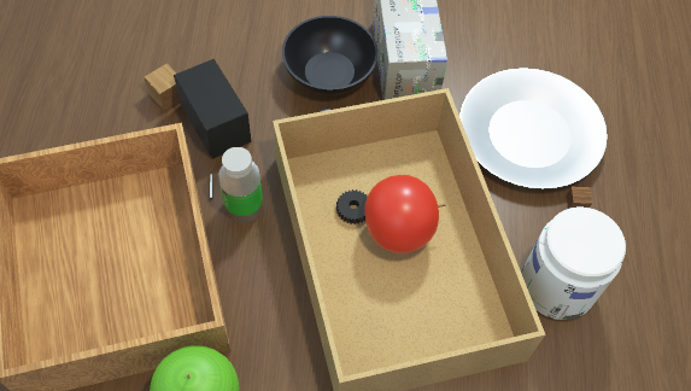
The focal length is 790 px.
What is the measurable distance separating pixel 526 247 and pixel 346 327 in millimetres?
221

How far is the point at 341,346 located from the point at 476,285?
16.1 centimetres

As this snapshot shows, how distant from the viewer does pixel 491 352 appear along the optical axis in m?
0.75

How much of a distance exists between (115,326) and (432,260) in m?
0.34

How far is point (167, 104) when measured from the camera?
0.95 metres

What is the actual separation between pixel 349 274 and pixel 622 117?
398 mm

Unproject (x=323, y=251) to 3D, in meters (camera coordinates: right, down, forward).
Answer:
(-0.024, 0.061, 0.861)

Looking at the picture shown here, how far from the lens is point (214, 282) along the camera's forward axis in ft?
2.50

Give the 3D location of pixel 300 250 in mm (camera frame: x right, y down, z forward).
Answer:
(-47, 58, 835)

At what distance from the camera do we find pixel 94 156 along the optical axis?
2.812 feet

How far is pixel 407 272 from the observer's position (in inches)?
33.51

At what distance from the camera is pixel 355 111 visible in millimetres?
875

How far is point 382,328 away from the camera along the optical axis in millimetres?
817

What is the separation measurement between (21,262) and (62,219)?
0.06 metres

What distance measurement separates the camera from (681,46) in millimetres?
1032

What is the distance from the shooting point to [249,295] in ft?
2.74

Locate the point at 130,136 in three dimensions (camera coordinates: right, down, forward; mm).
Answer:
(-230, -63, 848)
